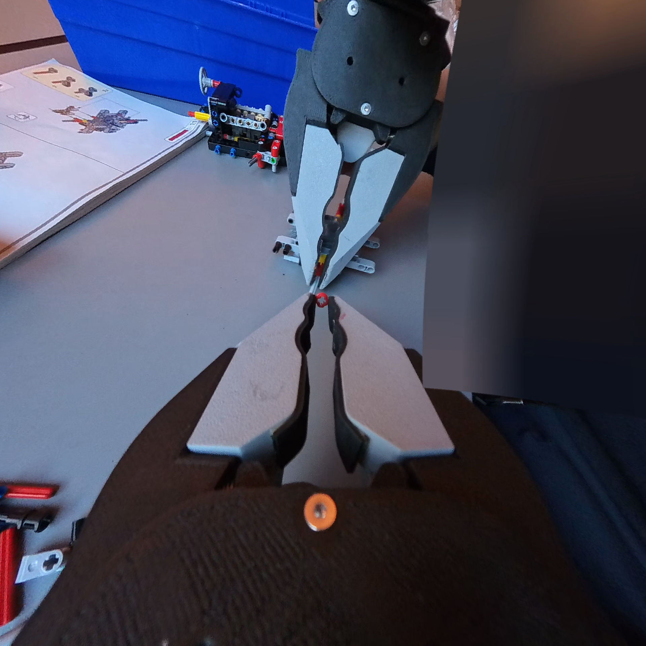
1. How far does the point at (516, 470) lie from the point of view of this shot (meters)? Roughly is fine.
around 0.06 m
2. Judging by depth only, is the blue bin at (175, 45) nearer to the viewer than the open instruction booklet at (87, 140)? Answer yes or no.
no
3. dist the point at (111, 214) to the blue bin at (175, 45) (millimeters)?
around 233 mm
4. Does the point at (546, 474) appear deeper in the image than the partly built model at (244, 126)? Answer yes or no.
no
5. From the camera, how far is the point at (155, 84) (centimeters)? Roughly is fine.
around 33 cm
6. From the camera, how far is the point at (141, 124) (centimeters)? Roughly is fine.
around 29 cm
